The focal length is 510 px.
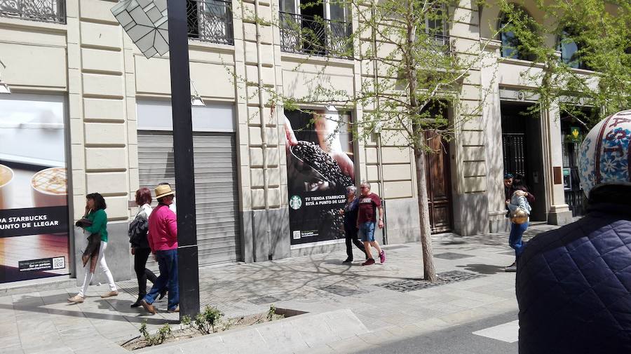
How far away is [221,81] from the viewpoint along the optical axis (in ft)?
36.9

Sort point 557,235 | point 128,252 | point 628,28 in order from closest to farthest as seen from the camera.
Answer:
point 557,235 → point 128,252 → point 628,28

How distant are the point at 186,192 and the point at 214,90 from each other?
17.1 ft

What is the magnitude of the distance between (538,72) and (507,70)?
3.14 feet

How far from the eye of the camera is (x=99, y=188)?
31.7 feet

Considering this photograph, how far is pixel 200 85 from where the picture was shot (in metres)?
11.0

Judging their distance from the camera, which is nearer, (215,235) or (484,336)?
(484,336)

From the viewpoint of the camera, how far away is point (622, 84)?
13180mm

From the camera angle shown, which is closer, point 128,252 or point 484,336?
point 484,336

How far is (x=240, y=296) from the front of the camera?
26.7 feet

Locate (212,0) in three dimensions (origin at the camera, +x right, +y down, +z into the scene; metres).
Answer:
(-2.29, -3.94, 11.35)

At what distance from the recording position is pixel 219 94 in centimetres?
1120

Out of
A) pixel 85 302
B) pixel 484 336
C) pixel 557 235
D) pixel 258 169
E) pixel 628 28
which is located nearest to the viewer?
pixel 557 235

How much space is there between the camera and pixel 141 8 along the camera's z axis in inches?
343

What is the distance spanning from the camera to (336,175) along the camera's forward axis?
42.6 feet

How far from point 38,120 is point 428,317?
7.59 metres

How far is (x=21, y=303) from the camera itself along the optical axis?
8109 mm

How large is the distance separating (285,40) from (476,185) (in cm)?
741

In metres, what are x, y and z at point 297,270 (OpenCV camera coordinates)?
(-0.36, 1.90, 10.36)

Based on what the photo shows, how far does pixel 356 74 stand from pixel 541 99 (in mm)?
5511

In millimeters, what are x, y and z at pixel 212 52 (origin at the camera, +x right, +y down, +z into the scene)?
(-2261, -2728, 11141)

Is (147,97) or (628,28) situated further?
(628,28)

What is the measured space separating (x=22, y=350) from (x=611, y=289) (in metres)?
6.10
